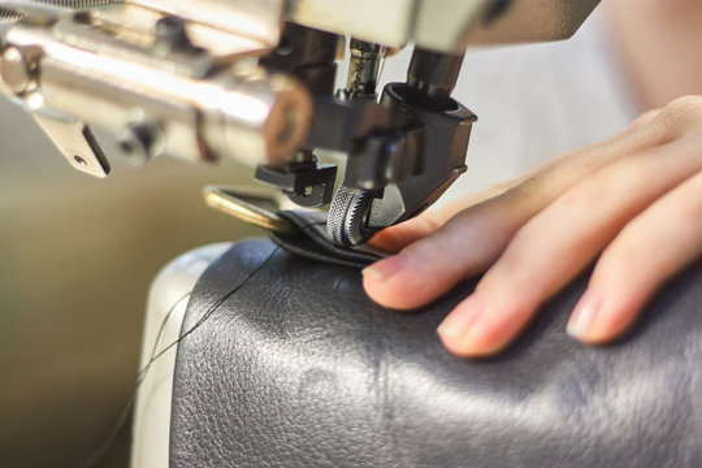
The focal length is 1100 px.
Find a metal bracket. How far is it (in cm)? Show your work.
Location: (76, 143)
Endpoints: (34, 112), (108, 173)
Size in the image = √((108 - 34)² + (173 - 112)²) = 96 px
True size ≈ 2.4 cm
Depth = focal length × true size / size in the image = 1100 × 2.4 / 96 = 27.5 cm
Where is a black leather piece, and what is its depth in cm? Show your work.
Location: (321, 242)
Endpoints: (278, 215), (373, 261)
Size in the image = √((373 - 278)² + (261 - 215)²) = 106 px
True size ≈ 3.0 cm
Depth = focal length × true size / size in the image = 1100 × 3.0 / 106 = 31.1 cm
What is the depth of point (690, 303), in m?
0.251
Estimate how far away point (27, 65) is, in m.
0.248
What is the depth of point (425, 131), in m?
0.266
